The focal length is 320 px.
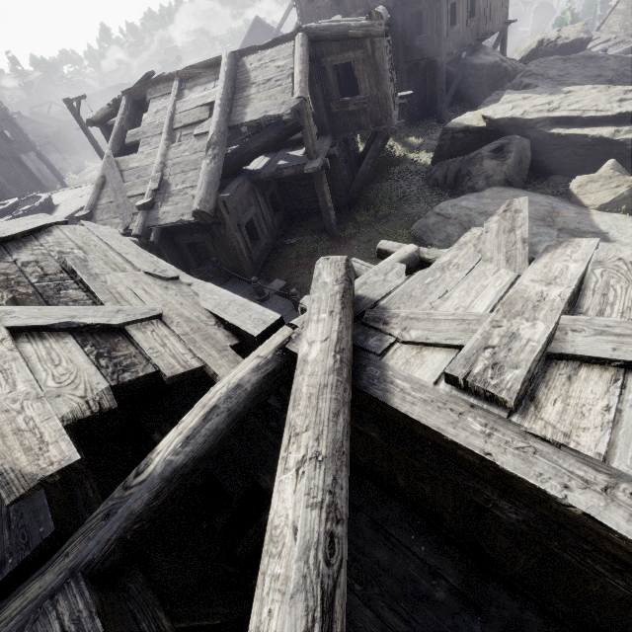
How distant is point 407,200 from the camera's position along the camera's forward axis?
40.2ft

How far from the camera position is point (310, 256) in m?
11.0

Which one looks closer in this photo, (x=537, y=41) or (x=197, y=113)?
(x=197, y=113)

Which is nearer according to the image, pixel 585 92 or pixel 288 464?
pixel 288 464

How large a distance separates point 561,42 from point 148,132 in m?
27.8

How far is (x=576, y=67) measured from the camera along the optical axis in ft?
46.0

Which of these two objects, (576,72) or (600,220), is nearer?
(600,220)

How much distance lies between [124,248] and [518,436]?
551 centimetres

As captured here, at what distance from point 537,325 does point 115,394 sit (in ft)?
11.8

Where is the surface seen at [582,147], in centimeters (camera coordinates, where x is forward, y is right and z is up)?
(1003, 845, 534)

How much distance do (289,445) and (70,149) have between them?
213 feet

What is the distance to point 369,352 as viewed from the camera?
2762 mm

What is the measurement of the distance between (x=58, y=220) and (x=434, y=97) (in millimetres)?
24016

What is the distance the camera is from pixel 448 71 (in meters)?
17.7

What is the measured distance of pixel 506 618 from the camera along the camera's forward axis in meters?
3.50

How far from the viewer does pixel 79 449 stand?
3555 mm

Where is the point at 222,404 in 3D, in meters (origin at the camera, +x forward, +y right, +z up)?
(2.67, -0.79, -0.75)

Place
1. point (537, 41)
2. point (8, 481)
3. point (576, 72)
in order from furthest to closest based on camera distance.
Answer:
point (537, 41)
point (576, 72)
point (8, 481)

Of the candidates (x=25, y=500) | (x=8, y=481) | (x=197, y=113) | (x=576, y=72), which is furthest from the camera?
(x=576, y=72)

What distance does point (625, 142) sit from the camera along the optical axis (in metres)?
9.18

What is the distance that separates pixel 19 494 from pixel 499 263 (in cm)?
465

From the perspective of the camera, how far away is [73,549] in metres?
2.13

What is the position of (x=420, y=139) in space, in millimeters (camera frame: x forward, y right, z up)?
(17109, 5641, 9544)
